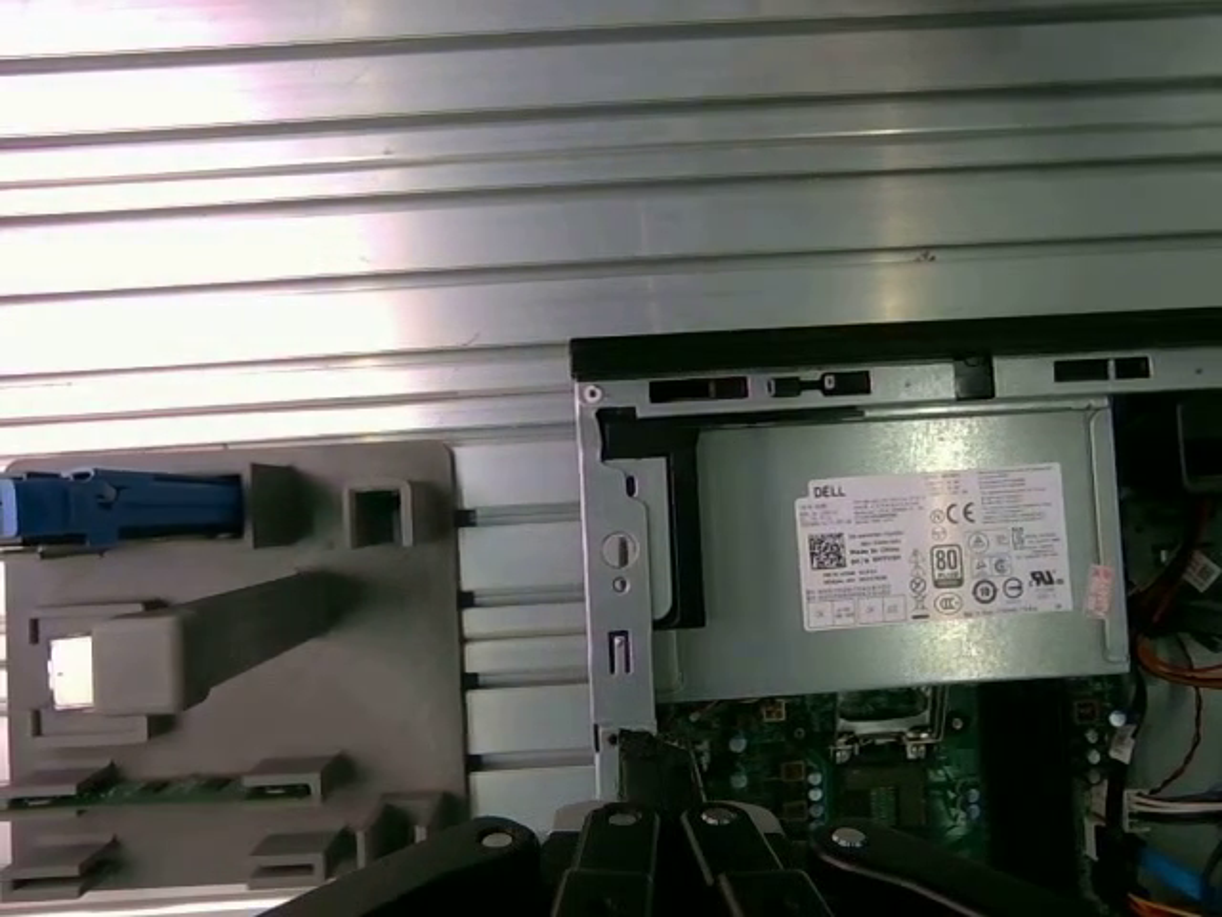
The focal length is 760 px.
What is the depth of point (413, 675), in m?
0.36
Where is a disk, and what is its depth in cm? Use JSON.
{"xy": [121, 505], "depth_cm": 24.8}
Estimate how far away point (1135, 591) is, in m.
0.32
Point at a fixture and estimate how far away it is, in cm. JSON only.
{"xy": [384, 726], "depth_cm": 36.0}
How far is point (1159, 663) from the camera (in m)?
0.33
